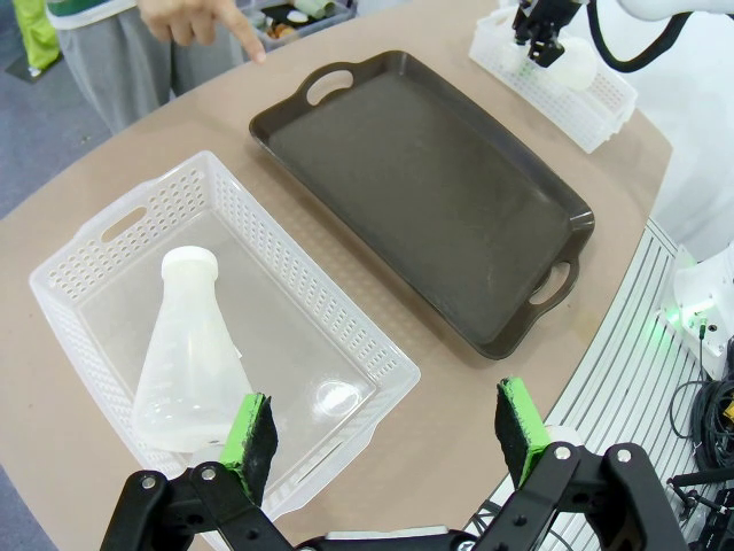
> which of the surface at (366, 108) and the surface at (346, 517) does the camera see from farther away
Use a full sentence.
From the camera's viewpoint, the farther of the surface at (366, 108) and the surface at (346, 517) is the surface at (366, 108).
> whats closer to the camera the surface at (290, 181) or the surface at (132, 339)
Use a full sentence.
Looking at the surface at (290, 181) and the surface at (132, 339), the camera sits closer to the surface at (132, 339).
> Is the distance from the camera to the surface at (166, 396) smaller than the distance from the camera to the surface at (357, 231)? Write 1 for yes and 0 for no.
1
> Checking: how far is the surface at (457, 333) from my camera right now? Use a full sentence.
Along the camera's viewing axis, the surface at (457, 333) is 0.426 m out.
